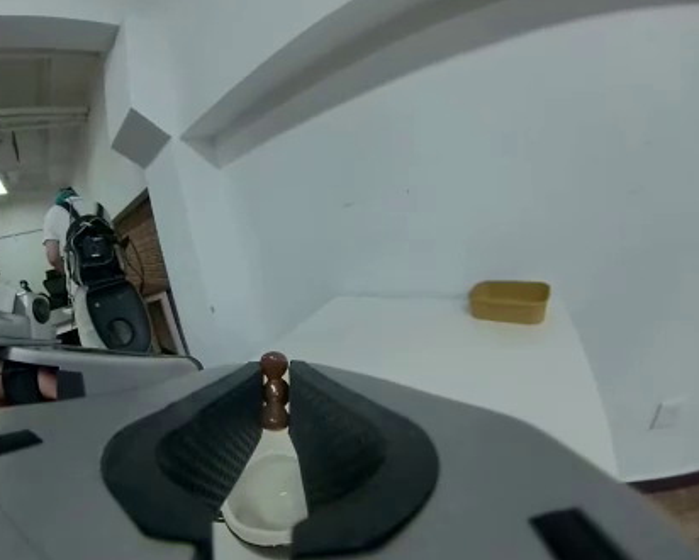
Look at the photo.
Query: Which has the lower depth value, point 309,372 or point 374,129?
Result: point 309,372
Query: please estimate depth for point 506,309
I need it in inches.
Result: 20.3in
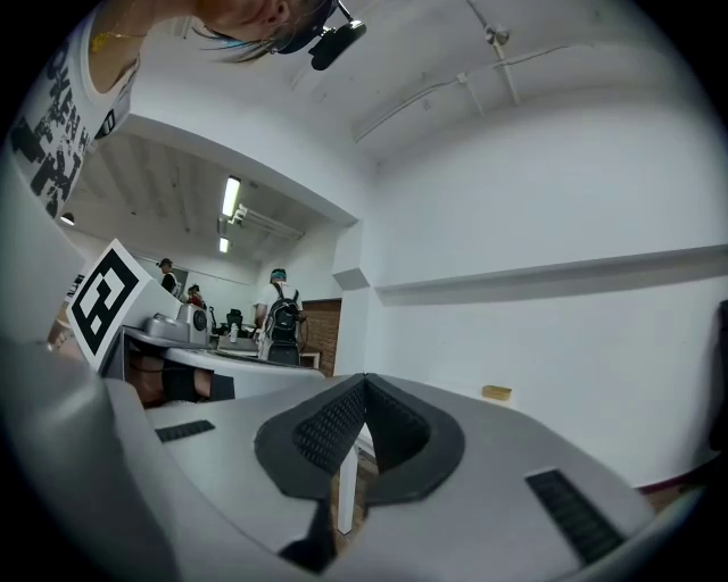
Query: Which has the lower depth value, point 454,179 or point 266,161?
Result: point 266,161
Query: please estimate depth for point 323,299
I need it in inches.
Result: 87.1in
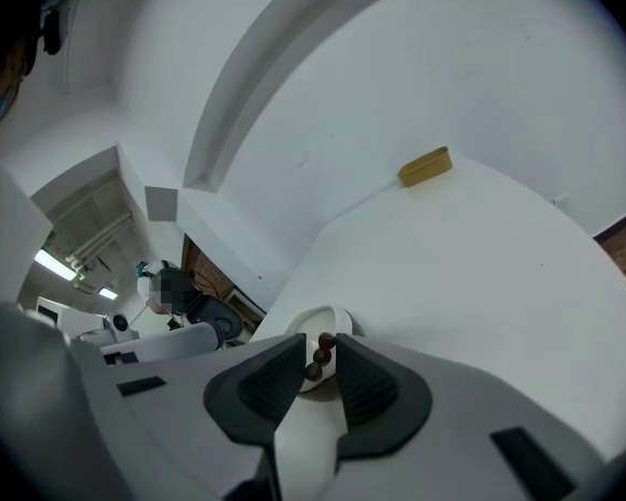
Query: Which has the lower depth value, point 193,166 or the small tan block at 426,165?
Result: the small tan block at 426,165
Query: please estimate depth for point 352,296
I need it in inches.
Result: 11.3in
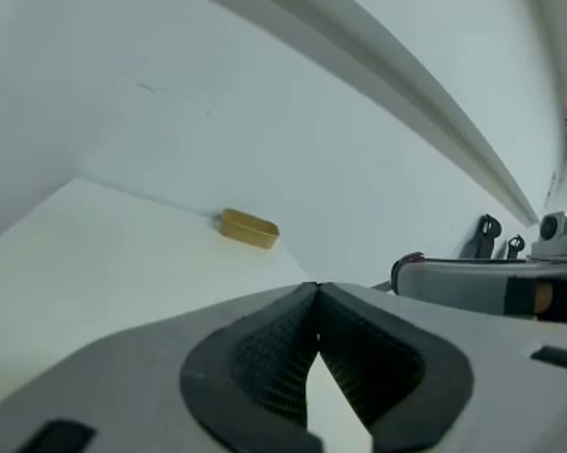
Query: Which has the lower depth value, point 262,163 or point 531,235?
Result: point 262,163
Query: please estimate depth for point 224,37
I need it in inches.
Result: 20.4in
